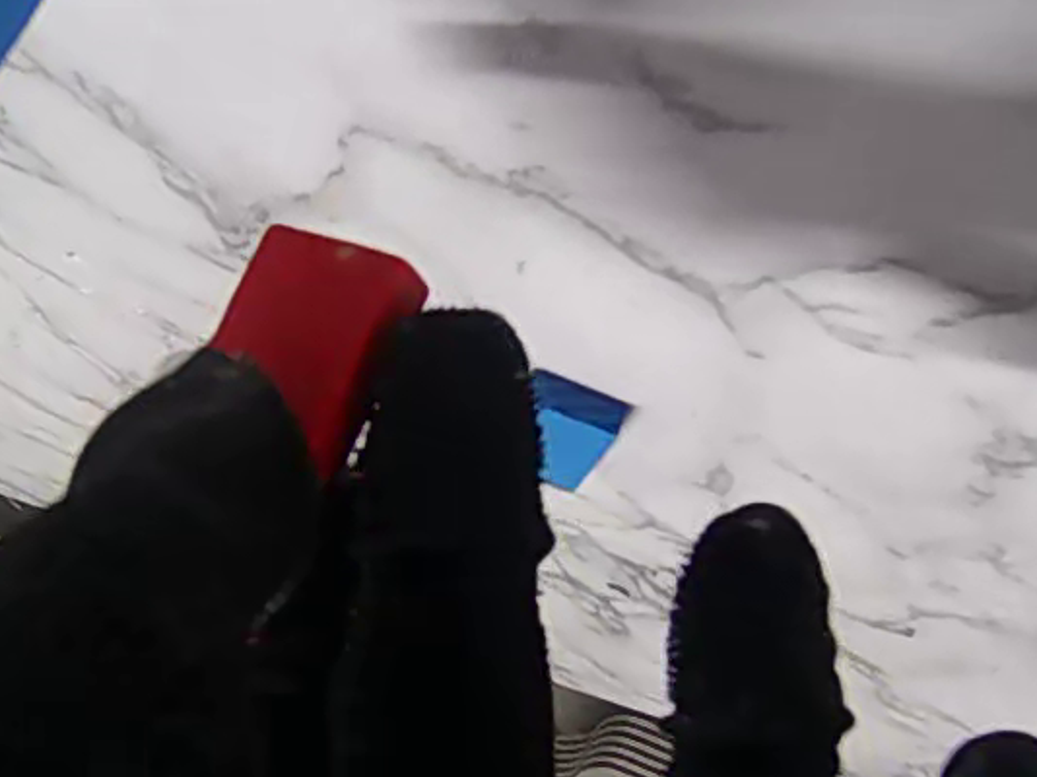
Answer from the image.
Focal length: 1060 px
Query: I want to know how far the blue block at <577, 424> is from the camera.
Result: I'd estimate 0.201 m.
